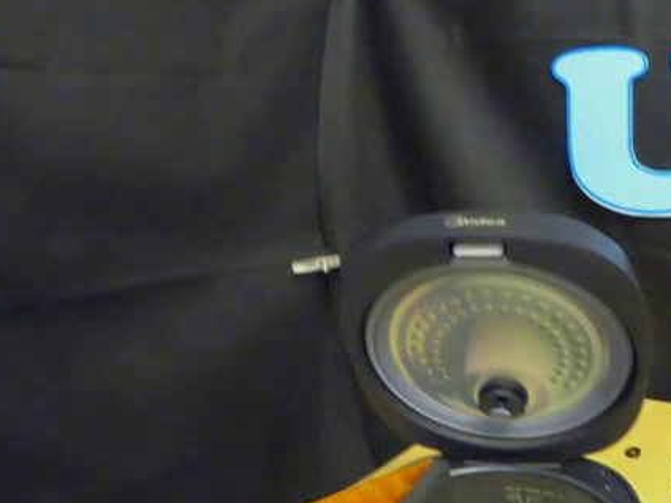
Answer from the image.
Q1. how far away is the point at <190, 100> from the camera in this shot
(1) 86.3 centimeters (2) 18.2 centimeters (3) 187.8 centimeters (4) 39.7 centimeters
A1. 1

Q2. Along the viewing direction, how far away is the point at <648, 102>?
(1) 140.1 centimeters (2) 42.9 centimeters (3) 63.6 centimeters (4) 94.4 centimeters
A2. 3

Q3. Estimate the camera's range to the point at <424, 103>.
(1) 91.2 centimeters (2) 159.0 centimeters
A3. 1

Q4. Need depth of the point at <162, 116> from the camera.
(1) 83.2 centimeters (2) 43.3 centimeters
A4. 1

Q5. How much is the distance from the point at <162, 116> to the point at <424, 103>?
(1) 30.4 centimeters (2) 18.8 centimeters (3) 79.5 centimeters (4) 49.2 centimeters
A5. 4

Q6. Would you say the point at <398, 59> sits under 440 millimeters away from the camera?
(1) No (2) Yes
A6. 1

